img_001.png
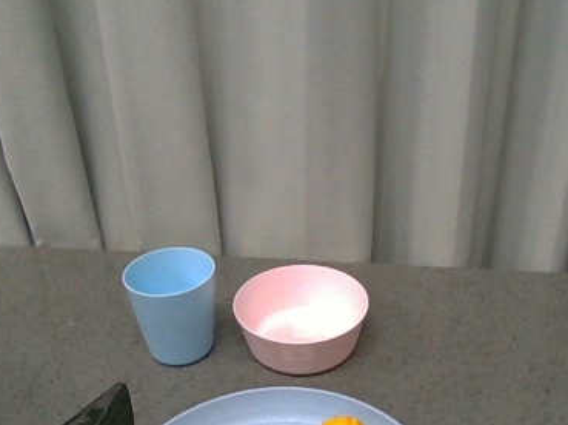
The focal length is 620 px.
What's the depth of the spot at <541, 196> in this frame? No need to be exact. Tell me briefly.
Maybe 25 inches.
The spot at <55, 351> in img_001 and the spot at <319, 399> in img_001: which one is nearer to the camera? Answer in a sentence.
The nearer one is the spot at <319, 399> in img_001.
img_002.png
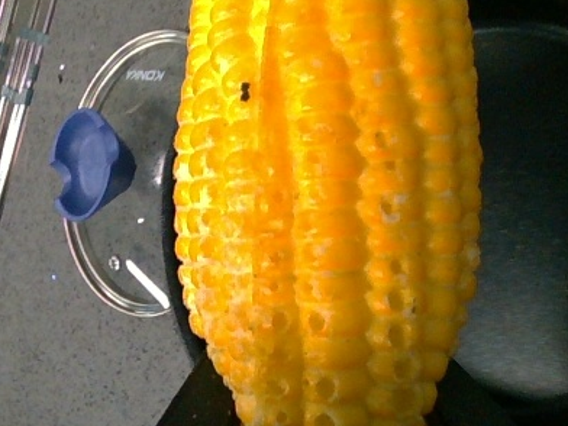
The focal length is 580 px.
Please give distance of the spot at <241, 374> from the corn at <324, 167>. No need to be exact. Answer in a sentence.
That's roughly 1 inch.
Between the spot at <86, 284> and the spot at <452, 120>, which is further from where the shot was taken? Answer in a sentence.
The spot at <86, 284> lies farther out.
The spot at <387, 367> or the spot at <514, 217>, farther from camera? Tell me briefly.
Looks like the spot at <514, 217>.
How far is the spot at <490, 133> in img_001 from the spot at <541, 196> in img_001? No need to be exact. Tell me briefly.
Looks like 3 inches.
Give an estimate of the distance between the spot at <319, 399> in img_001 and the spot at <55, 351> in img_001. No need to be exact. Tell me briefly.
Around 10 inches, point to point.
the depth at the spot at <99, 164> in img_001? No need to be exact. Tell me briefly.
About 27 inches.
